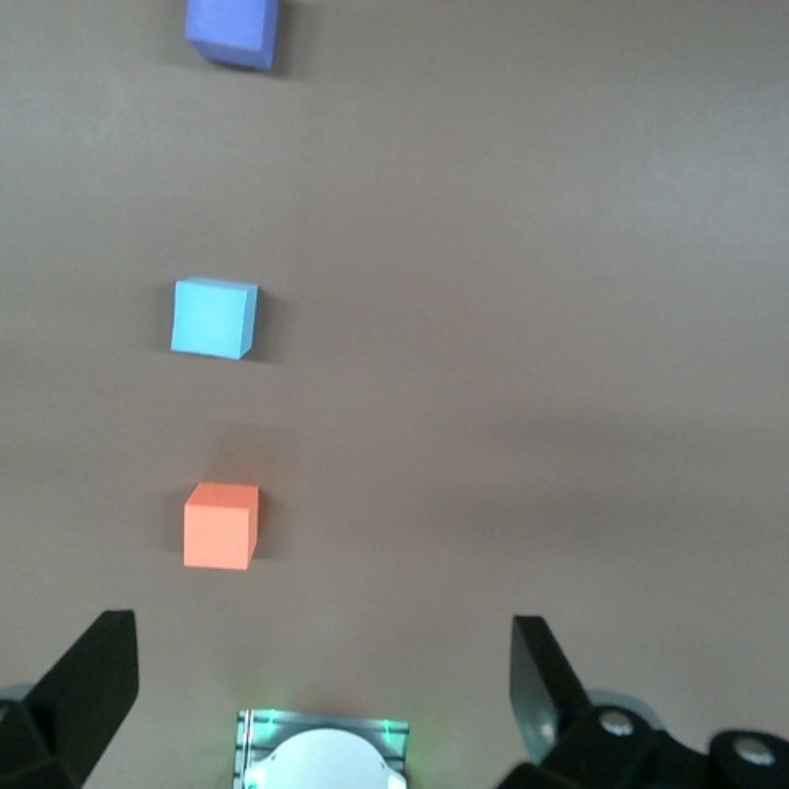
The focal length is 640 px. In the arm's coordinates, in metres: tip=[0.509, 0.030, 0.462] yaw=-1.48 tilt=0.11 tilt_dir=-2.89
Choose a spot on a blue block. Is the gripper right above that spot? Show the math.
Blue block: at (212, 308)
Going straight down, the gripper lands at: (348, 352)
Gap right in the image ≈ -0.114 m
Gap up in the image ≈ 0.050 m
Image right, in the arm's axes = (cos(yaw), sin(yaw)) = (cos(-1.48), sin(-1.48)) = (0.091, -0.996)
Image up, in the arm's axes = (-sin(yaw), cos(yaw)) = (0.996, 0.091)
Move = gap right * image right + gap up * image up = -0.114 * (0.091, -0.996) + 0.050 * (0.996, 0.091) = (0.039, 0.118) m
Target = tip + move = (0.509, 0.030) + (0.039, 0.118) = (0.548, 0.148) m
Distance to move = sqrt(0.039^2 + 0.118^2) = 0.124 m
Lined up (within 0.02 m)? 0.124 >= 0.02, so no
